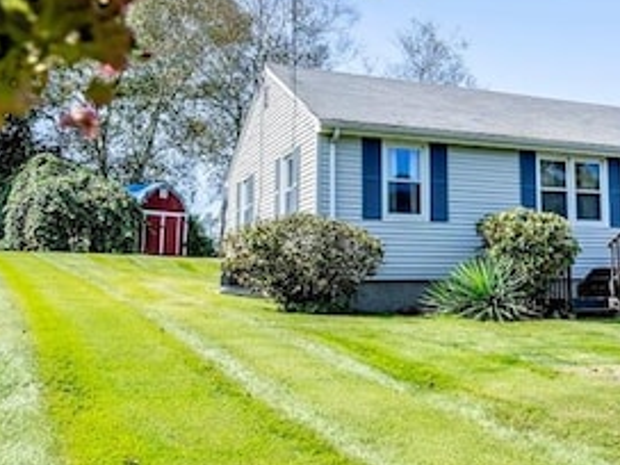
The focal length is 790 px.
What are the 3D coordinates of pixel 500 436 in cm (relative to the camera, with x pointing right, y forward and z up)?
(114, 467, -123)

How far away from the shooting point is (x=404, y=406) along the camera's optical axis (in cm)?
535

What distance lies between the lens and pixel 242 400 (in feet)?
17.9

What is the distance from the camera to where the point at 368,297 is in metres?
12.4

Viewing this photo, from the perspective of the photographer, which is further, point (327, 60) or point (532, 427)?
point (327, 60)

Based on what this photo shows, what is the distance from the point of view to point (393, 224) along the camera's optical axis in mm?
12834

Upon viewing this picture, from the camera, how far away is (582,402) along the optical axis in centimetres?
531

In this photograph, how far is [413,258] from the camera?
12883mm

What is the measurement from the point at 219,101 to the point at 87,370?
2125 centimetres

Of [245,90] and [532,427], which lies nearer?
[532,427]

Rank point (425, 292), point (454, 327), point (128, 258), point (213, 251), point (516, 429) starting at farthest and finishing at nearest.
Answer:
point (213, 251) > point (128, 258) > point (425, 292) > point (454, 327) > point (516, 429)

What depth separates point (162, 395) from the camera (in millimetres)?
5588

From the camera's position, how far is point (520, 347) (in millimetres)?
7979

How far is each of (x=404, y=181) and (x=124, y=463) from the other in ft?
30.6

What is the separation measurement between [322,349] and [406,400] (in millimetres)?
2017

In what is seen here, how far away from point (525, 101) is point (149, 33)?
13481 mm

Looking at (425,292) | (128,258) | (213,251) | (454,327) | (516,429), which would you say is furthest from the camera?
(213,251)

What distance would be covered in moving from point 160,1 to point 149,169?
219 inches

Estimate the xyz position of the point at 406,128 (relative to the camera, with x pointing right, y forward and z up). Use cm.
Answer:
(158, 1269, 168)

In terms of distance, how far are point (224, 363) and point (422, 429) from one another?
2.26m

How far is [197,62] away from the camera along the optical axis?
26390mm

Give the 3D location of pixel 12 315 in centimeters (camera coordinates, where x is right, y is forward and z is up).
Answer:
(-293, 892, -83)

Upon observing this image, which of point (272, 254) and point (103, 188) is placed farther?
point (103, 188)
